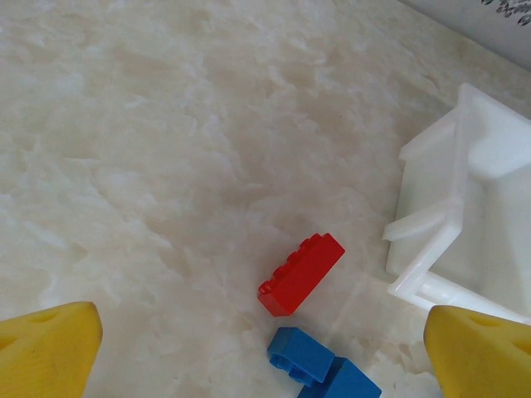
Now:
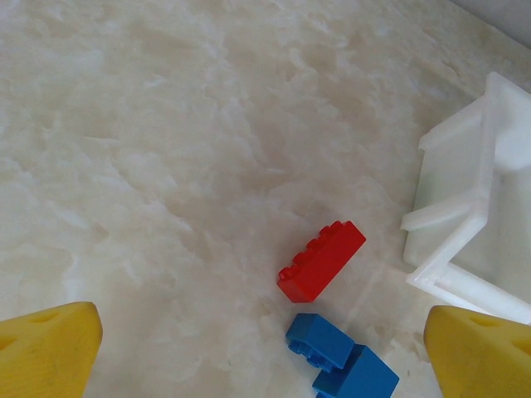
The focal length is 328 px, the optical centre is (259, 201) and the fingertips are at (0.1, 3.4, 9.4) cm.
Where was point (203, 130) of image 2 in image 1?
[183, 148]
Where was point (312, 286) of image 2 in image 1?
[290, 299]
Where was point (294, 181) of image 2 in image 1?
[274, 195]
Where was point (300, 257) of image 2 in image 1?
[279, 270]
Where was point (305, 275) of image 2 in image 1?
[283, 288]
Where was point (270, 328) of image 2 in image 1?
[252, 343]
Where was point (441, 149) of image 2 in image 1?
[421, 159]
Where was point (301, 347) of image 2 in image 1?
[281, 361]
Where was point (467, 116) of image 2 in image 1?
[443, 126]
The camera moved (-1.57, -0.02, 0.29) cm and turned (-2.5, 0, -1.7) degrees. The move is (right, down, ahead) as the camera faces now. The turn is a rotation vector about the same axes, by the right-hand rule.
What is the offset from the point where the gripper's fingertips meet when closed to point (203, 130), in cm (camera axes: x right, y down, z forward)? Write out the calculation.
In image 1: (183, 148)
Lens distortion: small
With the camera's turn undone = (183, 148) rotated by (2.5, 0, 1.7) degrees = (184, 131)
Disparity in x = 184 − 203 = -19 px
Pixels from centre = 184 − 259 = -75 px
Depth = (focal length × move right − pixels from centre × move ahead) ÷ disparity = (328 × (-1.57) − (-75) × 0.29) ÷ (-19) = (-514.96 − (-21.75)) ÷ (-19) = -493.21 ÷ (-19) = 26.0 cm
Right of the camera = (x − centre x) × depth ÷ focal length = (203 − 259) × 26.0 ÷ 328 = -4.4 cm
Down from the camera = (y − centre y) × depth ÷ focal length = (130 − 201) × 26.0 ÷ 328 = -5.6 cm
Offset = (right, down, depth) − fingertips = (-4.4, -5.6, 26.0) − (0.1, 3.4, 9.4) = (-4.5, -9.0, 16.6) cm
Is that point where the fingertips would close? no
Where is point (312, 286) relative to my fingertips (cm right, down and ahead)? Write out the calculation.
In image 1: (290, 299)
Lens distortion: small
With the camera's turn undone = (290, 299) rotated by (2.5, 0, 1.7) degrees = (287, 284)
Disparity in x = 287 − 312 = -25 px
Pixels from centre = 287 − 259 = 28 px
Depth = (focal length × move right − pixels from centre × move ahead) ÷ disparity = (328 × (-1.57) − 28 × 0.29) ÷ (-25) = (-514.96 − 8.12) ÷ (-25) = -523.08 ÷ (-25) = 20.9 cm
Right of the camera = (x − centre x) × depth ÷ focal length = (312 − 259) × 20.9 ÷ 328 = 3.4 cm
Down from the camera = (y − centre y) × depth ÷ focal length = (286 − 201) × 20.9 ÷ 328 = 5.4 cm
Offset = (right, down, depth) − fingertips = (3.4, 5.4, 20.9) − (0.1, 3.4, 9.4) = (3.3, 2.0, 11.5) cm
Is that point where the fingertips would close? no
